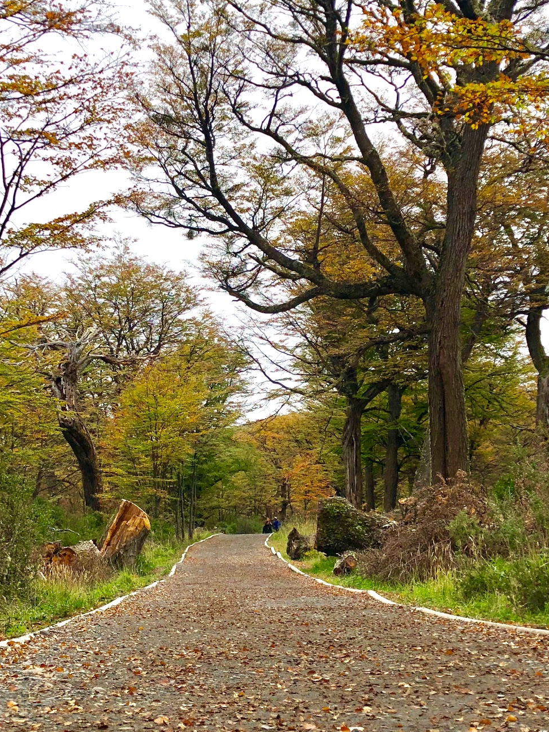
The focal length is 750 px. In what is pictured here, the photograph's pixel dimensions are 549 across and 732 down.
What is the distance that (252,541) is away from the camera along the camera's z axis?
31951 mm

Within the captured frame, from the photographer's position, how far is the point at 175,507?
32.9m

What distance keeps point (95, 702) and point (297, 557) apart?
17299mm

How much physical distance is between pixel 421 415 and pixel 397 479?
3077 mm

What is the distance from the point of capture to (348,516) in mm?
15654

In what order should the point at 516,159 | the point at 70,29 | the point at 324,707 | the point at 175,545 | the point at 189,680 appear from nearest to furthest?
the point at 324,707, the point at 189,680, the point at 70,29, the point at 516,159, the point at 175,545

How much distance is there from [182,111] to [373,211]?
4565 millimetres

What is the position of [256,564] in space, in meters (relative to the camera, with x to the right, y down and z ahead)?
(-0.44, 4.96, 18.46)

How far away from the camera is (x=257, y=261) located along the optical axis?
16.2 m

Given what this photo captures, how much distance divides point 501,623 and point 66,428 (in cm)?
1402

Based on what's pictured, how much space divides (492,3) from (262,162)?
5.71m

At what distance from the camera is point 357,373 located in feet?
75.4

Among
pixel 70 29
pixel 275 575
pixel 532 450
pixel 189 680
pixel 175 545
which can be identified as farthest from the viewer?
pixel 175 545

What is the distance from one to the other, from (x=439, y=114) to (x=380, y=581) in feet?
22.9

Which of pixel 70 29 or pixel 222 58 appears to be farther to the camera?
pixel 222 58

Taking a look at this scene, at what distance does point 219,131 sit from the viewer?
15649mm

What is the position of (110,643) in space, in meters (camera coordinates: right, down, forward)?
(-1.43, 2.43, 6.37)

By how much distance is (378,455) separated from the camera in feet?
99.6

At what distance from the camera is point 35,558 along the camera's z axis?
9.36 metres

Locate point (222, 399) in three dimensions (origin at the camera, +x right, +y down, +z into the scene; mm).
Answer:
(-2477, 1605, 35572)

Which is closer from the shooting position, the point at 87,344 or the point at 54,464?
the point at 87,344

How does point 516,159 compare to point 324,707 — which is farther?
point 516,159

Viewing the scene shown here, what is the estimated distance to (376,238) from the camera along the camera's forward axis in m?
18.1
